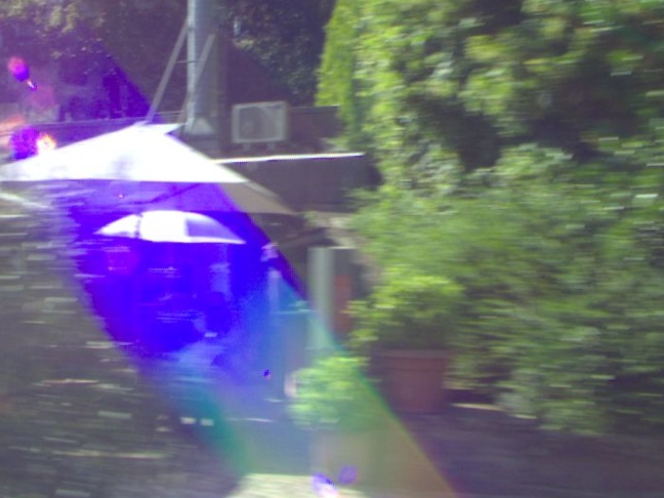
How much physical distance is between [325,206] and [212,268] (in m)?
1.80

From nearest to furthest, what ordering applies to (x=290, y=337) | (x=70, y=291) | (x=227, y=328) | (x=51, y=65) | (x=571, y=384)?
(x=70, y=291), (x=571, y=384), (x=227, y=328), (x=290, y=337), (x=51, y=65)

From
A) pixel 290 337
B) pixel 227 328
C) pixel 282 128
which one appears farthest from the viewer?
pixel 282 128

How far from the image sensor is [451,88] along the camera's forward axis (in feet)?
34.3

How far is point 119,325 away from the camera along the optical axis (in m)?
3.13

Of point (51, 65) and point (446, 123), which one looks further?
point (51, 65)

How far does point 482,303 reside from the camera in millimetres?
8106

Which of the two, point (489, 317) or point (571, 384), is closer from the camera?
point (571, 384)

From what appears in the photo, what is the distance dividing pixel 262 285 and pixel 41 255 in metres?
10.9

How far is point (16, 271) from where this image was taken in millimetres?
3412

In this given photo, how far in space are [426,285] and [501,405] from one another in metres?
1.12

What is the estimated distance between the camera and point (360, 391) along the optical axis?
22.9 feet

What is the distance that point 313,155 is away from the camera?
14638 mm

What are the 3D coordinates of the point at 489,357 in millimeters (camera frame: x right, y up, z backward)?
(1135, -780, -7822)

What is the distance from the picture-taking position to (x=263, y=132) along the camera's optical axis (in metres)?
17.3

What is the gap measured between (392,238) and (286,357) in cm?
203

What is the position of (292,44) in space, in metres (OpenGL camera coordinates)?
(-1.55, 7.27, -37.49)

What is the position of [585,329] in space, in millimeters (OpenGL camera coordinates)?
(1651, -519, -7076)

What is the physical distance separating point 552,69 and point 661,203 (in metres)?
1.52

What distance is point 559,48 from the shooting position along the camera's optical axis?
334 inches

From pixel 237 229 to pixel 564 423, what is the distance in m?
7.75

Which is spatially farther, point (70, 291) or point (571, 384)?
point (571, 384)

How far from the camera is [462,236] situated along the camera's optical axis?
8389 millimetres
